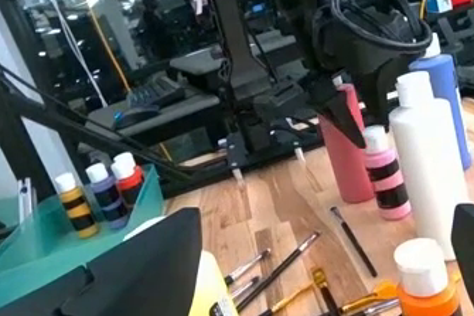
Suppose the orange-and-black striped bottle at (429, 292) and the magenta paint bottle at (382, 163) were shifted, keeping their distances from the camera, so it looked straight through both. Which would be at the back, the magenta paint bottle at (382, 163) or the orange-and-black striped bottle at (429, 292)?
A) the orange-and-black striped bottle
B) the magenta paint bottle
B) the magenta paint bottle
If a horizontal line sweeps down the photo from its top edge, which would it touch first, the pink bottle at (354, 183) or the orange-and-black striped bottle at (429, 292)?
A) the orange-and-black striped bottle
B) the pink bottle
B) the pink bottle
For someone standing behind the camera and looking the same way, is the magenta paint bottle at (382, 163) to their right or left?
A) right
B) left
A) right
